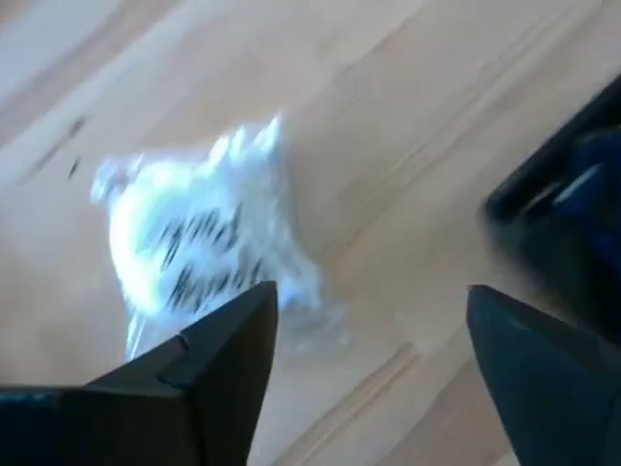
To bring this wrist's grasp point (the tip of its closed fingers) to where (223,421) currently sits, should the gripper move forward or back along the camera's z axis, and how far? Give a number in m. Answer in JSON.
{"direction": "back", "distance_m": 0.038}

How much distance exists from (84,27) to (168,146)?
83 mm

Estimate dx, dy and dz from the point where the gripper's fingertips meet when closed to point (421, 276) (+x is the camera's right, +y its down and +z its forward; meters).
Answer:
(0.037, 0.001, 0.092)

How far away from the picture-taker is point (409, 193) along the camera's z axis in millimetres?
206

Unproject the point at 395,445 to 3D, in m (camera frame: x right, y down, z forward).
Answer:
(0.040, 0.099, 0.191)

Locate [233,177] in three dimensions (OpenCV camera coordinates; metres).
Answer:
(-0.035, -0.025, 0.192)

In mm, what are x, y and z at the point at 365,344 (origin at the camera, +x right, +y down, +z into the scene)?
(26, 53, 198)

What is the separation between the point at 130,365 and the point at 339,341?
0.143m

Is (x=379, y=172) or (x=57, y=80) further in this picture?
(x=57, y=80)

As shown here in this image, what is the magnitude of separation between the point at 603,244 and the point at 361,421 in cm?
14.1

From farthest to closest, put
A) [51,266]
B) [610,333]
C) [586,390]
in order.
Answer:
1. [51,266]
2. [610,333]
3. [586,390]

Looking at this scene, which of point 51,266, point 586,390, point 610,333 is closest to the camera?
point 586,390

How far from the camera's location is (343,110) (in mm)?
214

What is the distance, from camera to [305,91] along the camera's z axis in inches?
8.56

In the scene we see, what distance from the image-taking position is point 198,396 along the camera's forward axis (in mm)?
61

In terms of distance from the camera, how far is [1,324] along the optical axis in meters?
0.214

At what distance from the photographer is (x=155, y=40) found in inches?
8.96

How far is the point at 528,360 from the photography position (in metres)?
0.076

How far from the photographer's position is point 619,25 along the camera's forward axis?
0.685 ft

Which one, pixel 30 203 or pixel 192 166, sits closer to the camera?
pixel 192 166

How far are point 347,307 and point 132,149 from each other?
13.6 cm

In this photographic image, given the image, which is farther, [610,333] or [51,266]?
[51,266]

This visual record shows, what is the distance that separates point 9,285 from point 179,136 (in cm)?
11.2

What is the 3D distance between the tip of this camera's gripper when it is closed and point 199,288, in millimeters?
98

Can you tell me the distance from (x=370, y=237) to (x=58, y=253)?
0.513ft

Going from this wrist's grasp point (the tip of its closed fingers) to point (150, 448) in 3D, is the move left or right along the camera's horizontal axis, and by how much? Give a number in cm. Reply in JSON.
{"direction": "left", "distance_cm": 3.5}

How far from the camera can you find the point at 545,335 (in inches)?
2.86
